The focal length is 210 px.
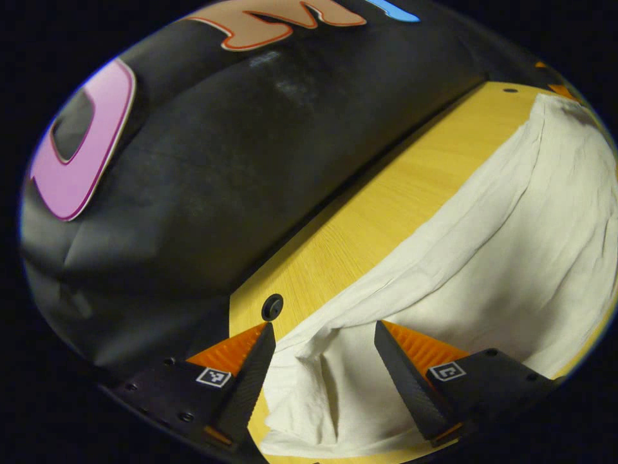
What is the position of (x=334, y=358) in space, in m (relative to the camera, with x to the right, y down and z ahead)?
(0.024, 0.149, 0.175)

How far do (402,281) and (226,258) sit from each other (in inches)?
11.78

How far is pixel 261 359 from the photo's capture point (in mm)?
107

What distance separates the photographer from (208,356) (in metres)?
0.086

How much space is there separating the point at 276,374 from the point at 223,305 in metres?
0.277

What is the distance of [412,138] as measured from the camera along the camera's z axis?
1.286 ft

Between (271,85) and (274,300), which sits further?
(274,300)

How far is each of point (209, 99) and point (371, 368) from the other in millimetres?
391

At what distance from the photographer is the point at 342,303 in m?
0.221

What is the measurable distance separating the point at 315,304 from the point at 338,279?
5.0 cm

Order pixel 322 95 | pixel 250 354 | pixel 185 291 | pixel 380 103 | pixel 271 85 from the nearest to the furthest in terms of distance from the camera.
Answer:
pixel 250 354, pixel 271 85, pixel 322 95, pixel 380 103, pixel 185 291

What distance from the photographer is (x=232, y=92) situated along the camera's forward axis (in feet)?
0.664

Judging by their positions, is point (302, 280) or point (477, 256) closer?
point (477, 256)

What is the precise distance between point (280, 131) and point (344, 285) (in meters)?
0.260

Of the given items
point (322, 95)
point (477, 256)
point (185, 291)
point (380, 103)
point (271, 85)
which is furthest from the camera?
point (185, 291)

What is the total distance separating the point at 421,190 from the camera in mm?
271

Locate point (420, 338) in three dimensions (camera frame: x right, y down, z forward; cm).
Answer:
(7.0, 7.8, 10.2)

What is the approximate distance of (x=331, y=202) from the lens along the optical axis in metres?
0.425

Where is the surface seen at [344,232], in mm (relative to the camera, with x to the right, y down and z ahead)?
(59, 1, 334)

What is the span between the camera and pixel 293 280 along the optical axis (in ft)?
1.103

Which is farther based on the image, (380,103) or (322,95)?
(380,103)

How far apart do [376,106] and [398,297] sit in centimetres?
35.8

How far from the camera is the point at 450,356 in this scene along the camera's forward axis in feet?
0.239
